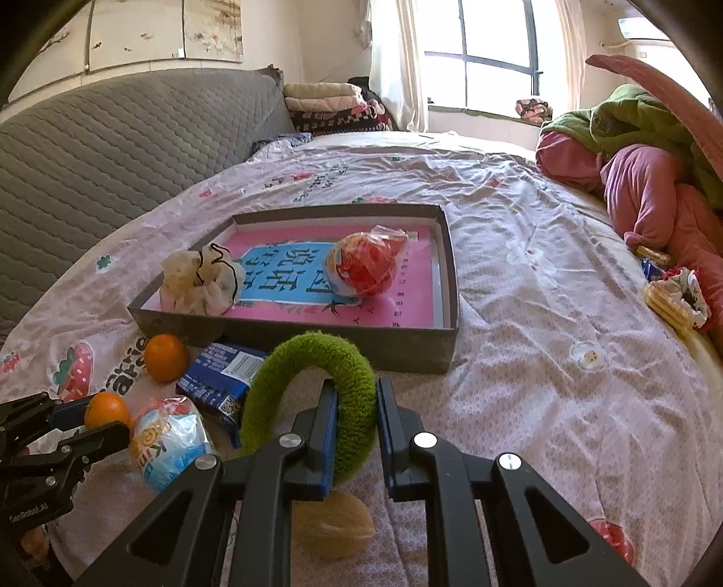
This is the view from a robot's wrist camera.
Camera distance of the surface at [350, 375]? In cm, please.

Approx. 11.3 cm.

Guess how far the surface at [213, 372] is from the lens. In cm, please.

Approx. 15.2 cm.

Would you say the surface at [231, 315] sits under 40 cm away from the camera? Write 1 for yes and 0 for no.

1

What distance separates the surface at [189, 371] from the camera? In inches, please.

Approx. 6.0 in.

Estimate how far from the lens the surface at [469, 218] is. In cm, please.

Approx. 36.1 cm.

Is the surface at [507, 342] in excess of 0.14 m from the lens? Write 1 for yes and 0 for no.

1

